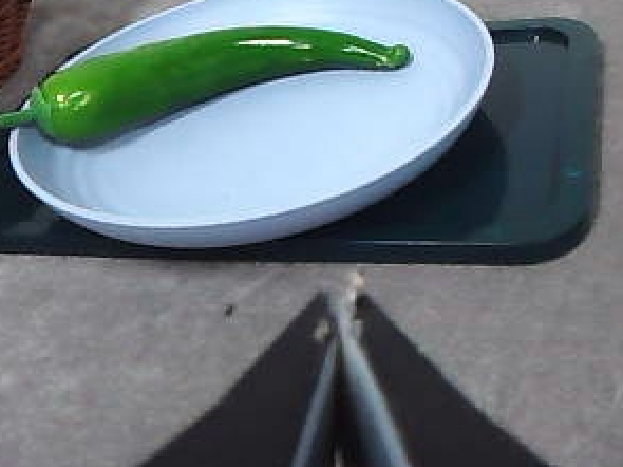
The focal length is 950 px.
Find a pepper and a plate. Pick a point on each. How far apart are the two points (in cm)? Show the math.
Pepper: pixel (100, 96), depth ≈ 39.4 cm
Plate: pixel (273, 159), depth ≈ 38.3 cm
Gap in the image plane ≈ 7.7 cm
Depth gap = 39.4 - 38.3 = 1.1 cm
Total distance = √(gap in the image plane² + depth gap²) = √(7.7² + 1.1²) = 7.8 cm
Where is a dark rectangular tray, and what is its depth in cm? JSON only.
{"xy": [507, 199], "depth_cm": 33.5}
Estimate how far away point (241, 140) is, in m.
0.400
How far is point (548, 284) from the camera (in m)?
0.305
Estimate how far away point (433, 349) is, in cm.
29.0
